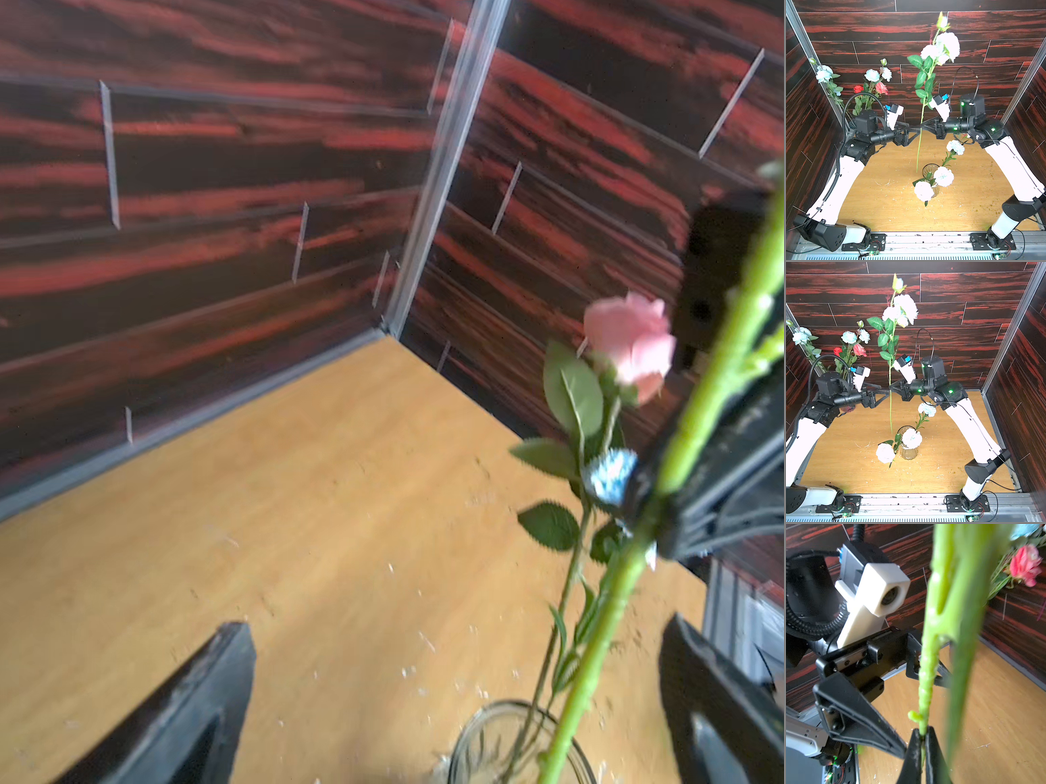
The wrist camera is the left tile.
Should the end effector go left or right so it's aligned with the pink rose at pixel (631, 351)?
Answer: right
How far past the fingertips, in the pointing direction, is the pink rose at pixel (631, 351)? Use m. Leave out the unit.
Answer: 0.179
